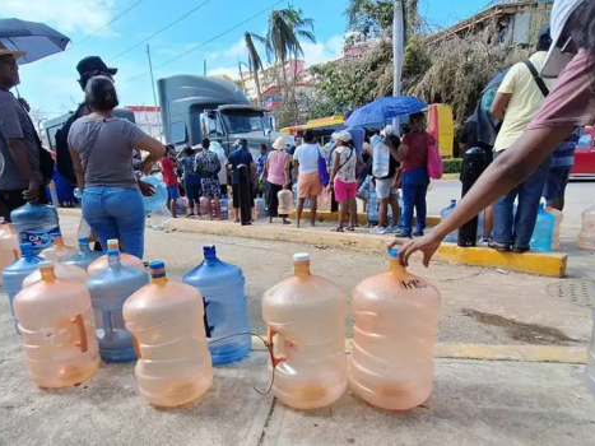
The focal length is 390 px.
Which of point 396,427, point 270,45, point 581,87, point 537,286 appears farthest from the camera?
point 270,45

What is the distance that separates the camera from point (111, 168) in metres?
2.63

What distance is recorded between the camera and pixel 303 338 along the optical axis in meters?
1.70

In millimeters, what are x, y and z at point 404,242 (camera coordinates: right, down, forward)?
(429, 80, 1644)

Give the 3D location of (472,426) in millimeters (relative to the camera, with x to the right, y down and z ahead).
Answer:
(667, 787, 1580)

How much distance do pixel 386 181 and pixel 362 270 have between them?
224 cm

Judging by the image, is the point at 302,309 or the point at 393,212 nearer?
the point at 302,309

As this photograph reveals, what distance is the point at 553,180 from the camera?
468 centimetres

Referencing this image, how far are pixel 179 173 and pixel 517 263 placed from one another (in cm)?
1012

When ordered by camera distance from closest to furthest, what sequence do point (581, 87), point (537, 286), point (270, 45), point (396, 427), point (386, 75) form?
point (581, 87) → point (396, 427) → point (537, 286) → point (386, 75) → point (270, 45)

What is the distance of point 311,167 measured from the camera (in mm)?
6516

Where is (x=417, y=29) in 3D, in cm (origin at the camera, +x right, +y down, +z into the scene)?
(560, -921, 1917)

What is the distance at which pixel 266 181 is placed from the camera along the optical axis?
8.59 meters

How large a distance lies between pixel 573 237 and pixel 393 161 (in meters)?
2.46

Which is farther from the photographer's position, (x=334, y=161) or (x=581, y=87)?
(x=334, y=161)

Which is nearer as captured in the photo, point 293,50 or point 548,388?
point 548,388

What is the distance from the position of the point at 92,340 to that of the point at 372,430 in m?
1.48

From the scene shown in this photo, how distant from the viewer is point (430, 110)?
15.8 metres

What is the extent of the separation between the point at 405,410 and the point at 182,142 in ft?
48.8

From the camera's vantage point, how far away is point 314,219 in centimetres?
705

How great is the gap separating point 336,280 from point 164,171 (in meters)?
6.96

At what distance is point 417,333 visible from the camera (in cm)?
170

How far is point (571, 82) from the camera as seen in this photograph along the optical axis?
1202 mm
